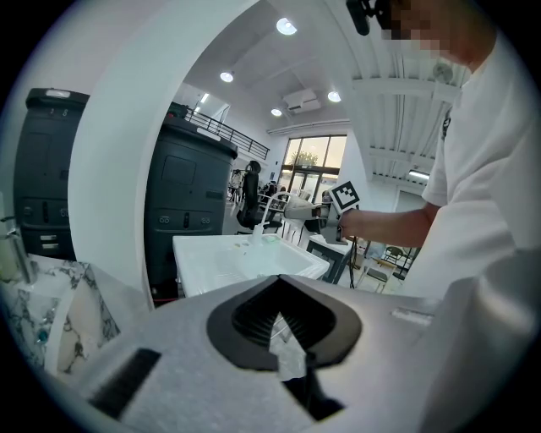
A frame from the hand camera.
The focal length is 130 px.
how far is the point at 158,216 from the point at 284,151 in real life -> ~6947 mm
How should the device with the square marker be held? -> Hold it by its handle and keep the black-and-white marker uncovered.
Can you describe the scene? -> A wide fisheye view shows a bright, high-ceilinged room with a white basin and faucet in the middle and large dark cases on the left. A person in a white shirt stands on the right, reaching toward a device with a black-and-white square marker. Large windows and a railing are visible in the background.
Say the depth of the point at 195,271. -> ~362 mm
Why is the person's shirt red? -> The person's shirt is actually white, not red.
Taking 500 mm as the threshold, is the point seen at 246,258 beyond it from the camera? True or false? -> True
